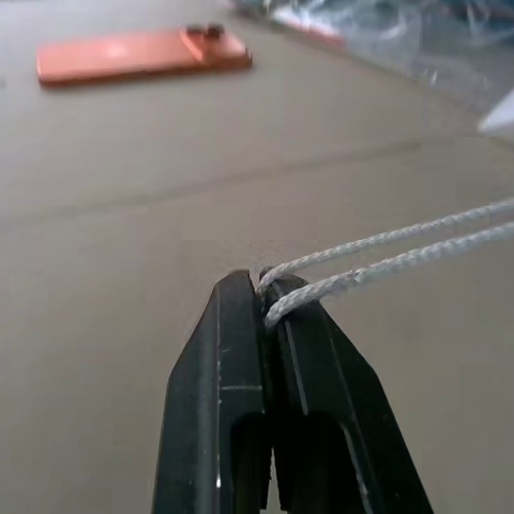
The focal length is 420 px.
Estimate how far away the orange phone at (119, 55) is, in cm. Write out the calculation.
Actual size: about 17.8 cm
Edges: (36, 62), (243, 45)
Apparent size = sqrt((243 - 36)^2 + (62 - 45)^2) = 208 px
Distance from the camera = focal length * actual size / apparent size = 420 * 17.8 / 208 = 35.9 cm
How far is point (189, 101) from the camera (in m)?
0.325
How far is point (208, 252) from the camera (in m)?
0.197
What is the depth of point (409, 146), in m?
0.270
